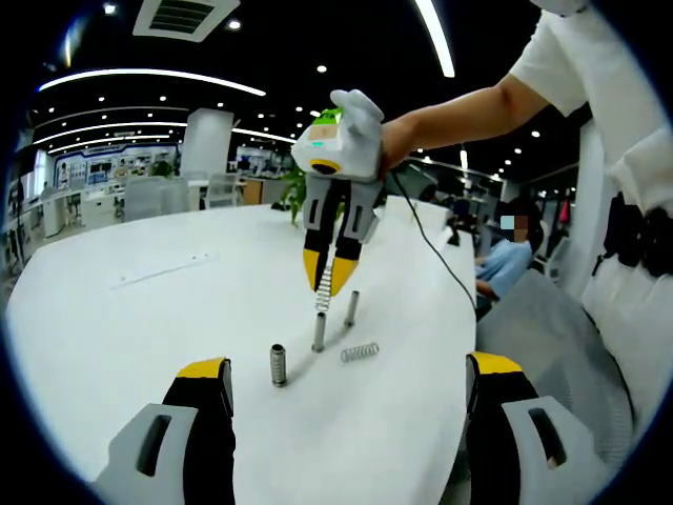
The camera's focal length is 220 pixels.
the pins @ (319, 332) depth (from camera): 26.8 cm
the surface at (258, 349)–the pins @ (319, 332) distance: 8.6 cm
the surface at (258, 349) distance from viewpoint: 25.9 cm
